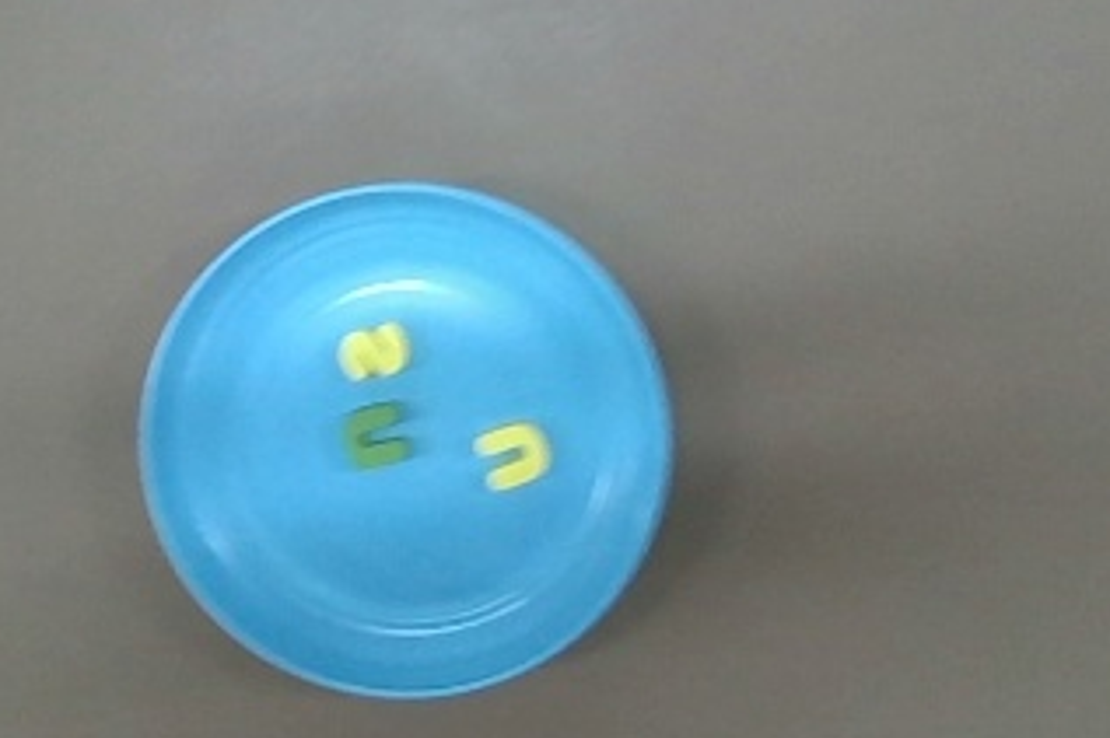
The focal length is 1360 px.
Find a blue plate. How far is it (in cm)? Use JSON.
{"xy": [404, 400], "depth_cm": 53.0}
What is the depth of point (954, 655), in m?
0.541
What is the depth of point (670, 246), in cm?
52.7
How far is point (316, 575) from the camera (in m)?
0.535
